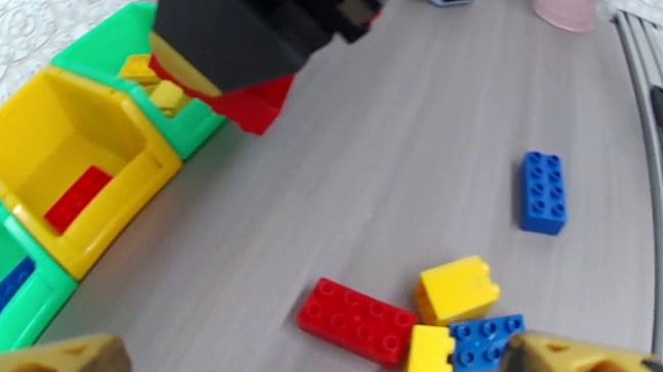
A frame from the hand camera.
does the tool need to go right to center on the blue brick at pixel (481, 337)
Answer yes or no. yes
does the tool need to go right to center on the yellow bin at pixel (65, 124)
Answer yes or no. no
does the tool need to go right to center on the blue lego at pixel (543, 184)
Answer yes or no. yes
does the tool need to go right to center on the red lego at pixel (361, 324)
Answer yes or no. yes
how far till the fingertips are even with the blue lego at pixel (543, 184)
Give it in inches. The blue lego at pixel (543, 184): 7.0 inches.
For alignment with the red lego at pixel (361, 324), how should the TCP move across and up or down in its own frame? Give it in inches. Go 1.2 inches right and 4.1 inches down.
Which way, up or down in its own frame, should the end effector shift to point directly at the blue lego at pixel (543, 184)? Move down.
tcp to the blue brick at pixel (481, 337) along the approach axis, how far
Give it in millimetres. 82 millimetres along the approach axis.
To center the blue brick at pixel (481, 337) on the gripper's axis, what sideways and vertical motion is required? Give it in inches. It's 3.8 inches right and 4.1 inches down.
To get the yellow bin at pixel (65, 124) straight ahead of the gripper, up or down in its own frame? It's down in the gripper's frame.
